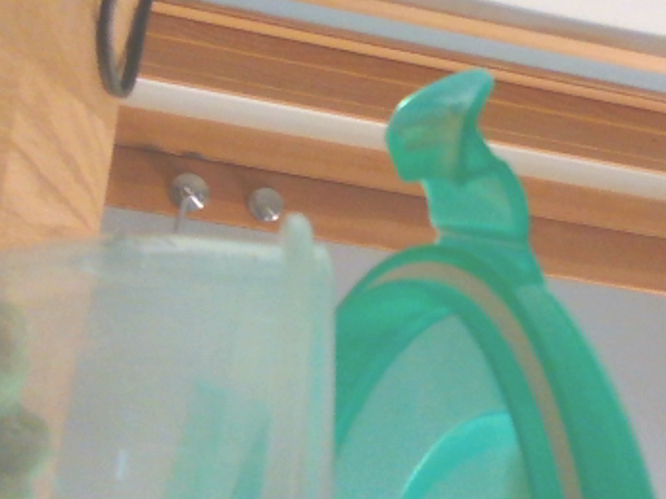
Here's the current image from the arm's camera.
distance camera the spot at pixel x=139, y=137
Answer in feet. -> 6.2 ft
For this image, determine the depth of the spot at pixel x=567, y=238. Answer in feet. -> 6.4 ft
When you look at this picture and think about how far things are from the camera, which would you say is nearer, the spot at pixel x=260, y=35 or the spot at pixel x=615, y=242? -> The spot at pixel x=260, y=35
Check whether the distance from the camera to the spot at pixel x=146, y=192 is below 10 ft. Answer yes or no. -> Yes
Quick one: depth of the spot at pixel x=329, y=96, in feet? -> 5.6 ft
